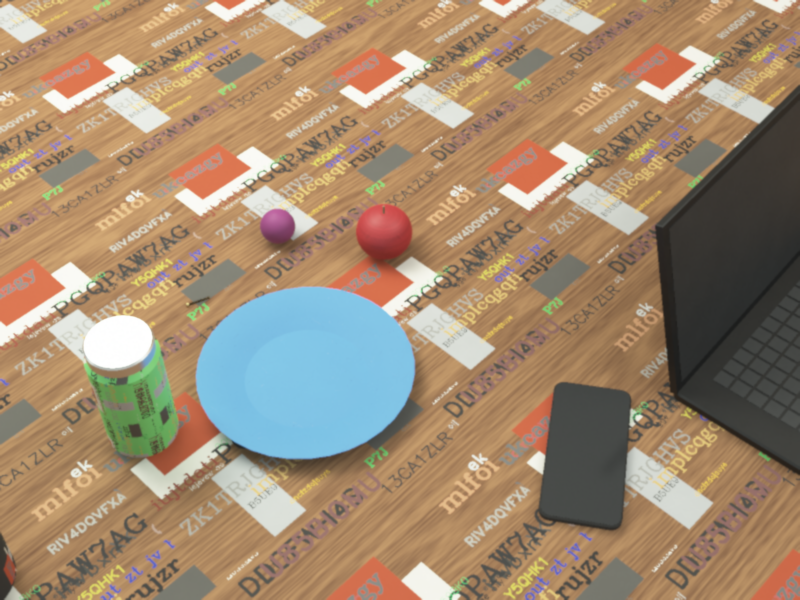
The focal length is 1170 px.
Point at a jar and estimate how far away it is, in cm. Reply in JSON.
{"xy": [130, 386], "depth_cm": 104.9}
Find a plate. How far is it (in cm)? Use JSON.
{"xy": [305, 372], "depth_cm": 120.0}
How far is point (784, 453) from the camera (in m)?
1.12
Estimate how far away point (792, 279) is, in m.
1.27
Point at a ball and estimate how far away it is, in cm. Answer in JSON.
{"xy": [277, 226], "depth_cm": 129.9}
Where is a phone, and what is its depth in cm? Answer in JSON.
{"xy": [586, 456], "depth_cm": 112.5}
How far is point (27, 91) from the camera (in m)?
1.51
